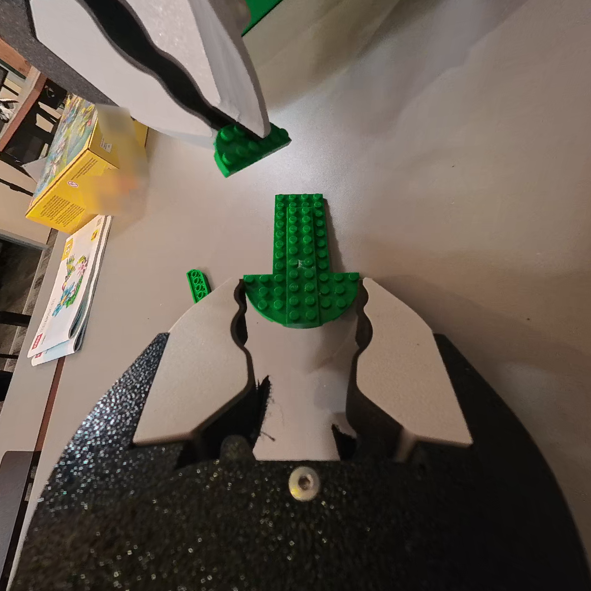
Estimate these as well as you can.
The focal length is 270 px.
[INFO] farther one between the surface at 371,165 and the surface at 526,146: the surface at 371,165
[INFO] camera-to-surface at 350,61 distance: 207 millimetres
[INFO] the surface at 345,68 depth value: 208 millimetres
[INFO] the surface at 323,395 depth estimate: 139 millimetres
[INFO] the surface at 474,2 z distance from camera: 161 millimetres
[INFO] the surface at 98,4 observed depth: 97 millimetres
